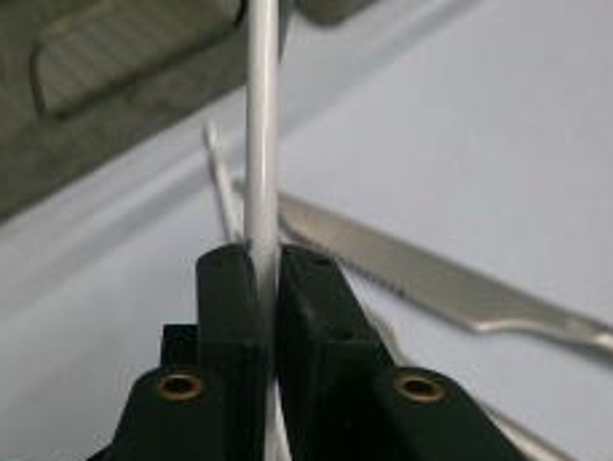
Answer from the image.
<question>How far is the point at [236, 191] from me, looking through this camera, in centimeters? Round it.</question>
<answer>21</answer>
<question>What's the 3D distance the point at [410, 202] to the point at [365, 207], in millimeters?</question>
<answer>18</answer>
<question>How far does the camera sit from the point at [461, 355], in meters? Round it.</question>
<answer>0.19</answer>
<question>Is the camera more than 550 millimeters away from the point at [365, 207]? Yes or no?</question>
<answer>no</answer>
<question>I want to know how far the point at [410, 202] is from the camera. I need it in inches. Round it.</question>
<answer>9</answer>
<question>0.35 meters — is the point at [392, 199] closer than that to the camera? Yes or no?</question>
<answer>yes</answer>
